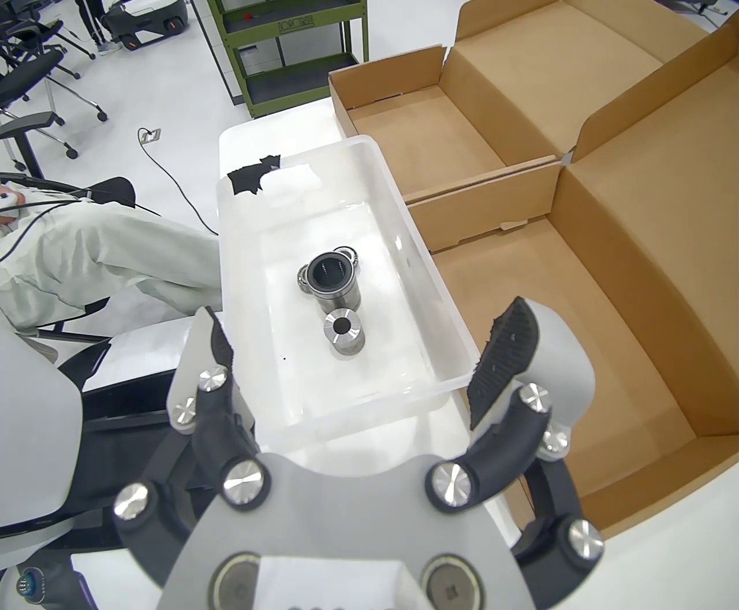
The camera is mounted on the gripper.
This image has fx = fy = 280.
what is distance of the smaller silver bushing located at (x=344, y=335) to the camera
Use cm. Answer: 27.1 centimeters
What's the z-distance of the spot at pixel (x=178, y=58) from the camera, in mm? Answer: 2073 millimeters
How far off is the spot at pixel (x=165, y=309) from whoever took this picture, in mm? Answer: 1062 millimeters
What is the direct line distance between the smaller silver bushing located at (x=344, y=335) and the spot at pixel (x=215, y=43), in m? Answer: 1.834 meters
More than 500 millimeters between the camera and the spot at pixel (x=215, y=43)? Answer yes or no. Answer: yes
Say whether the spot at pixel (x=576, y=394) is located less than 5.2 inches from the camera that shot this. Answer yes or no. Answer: yes
